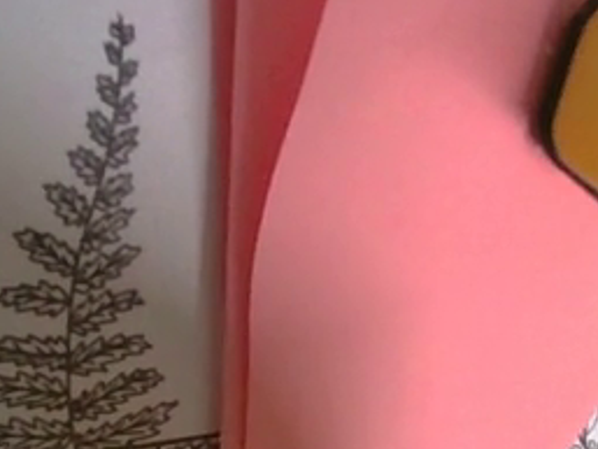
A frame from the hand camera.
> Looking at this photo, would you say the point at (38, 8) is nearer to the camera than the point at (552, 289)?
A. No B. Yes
B
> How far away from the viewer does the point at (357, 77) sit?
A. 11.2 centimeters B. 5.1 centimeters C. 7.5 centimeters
C
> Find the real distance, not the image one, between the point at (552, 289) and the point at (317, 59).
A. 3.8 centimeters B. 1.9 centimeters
A
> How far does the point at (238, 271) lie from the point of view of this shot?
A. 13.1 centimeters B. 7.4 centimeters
B
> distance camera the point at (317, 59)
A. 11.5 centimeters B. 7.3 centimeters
B
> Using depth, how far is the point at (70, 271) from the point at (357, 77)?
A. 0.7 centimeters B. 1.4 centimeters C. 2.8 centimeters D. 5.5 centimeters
C
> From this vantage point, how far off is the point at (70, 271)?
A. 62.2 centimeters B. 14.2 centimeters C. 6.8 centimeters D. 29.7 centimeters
C
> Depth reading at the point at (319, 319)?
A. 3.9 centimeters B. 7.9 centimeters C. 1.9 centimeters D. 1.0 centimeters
B
